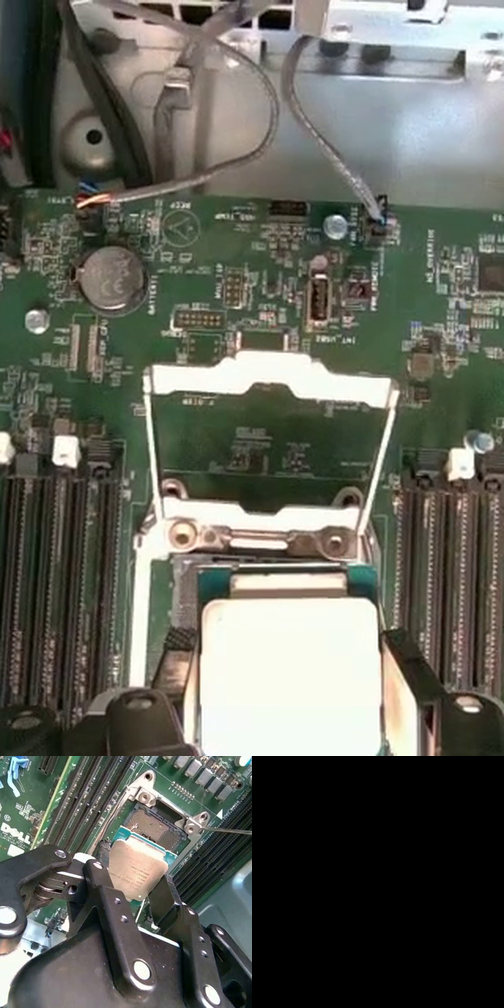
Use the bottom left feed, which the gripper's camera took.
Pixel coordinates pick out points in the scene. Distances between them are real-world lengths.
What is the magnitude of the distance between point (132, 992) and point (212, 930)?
0.073 m

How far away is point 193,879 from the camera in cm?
20.1

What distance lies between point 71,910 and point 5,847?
0.121 metres

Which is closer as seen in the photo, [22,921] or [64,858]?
[22,921]

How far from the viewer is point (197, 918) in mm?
118

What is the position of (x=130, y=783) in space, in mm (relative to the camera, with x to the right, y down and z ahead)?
(3, -74, 156)

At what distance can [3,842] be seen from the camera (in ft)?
0.594

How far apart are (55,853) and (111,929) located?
5.2 cm

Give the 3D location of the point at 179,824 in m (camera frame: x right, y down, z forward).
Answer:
(0.044, -0.048, 0.173)

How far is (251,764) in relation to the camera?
0.496 feet

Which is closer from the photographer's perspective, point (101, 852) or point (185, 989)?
point (185, 989)

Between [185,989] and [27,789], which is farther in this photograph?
[27,789]

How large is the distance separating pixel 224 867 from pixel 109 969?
0.547 feet

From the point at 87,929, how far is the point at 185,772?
13.3 cm

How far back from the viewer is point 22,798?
0.161m

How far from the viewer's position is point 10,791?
0.158 meters

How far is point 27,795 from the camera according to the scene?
15.9 centimetres

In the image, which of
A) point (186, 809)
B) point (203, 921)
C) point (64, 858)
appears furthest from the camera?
point (203, 921)

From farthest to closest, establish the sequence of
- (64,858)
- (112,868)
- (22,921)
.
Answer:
1. (112,868)
2. (64,858)
3. (22,921)

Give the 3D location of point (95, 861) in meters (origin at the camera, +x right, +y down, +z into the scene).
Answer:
(-0.017, -0.011, 0.114)

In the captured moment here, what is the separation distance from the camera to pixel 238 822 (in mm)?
173

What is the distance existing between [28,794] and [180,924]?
0.147 m

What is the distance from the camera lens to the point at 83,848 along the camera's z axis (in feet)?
0.600
